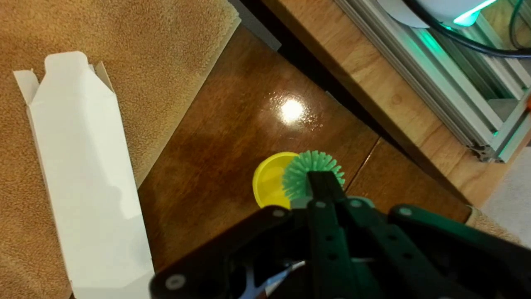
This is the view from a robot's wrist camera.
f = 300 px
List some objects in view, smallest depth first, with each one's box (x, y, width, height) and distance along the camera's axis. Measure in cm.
1. white cardboard box: [14, 52, 140, 247]; 21.5 cm
2. brown towel: [0, 0, 239, 299]; 26.8 cm
3. yellow cup: [253, 152, 45, 57]; 29.2 cm

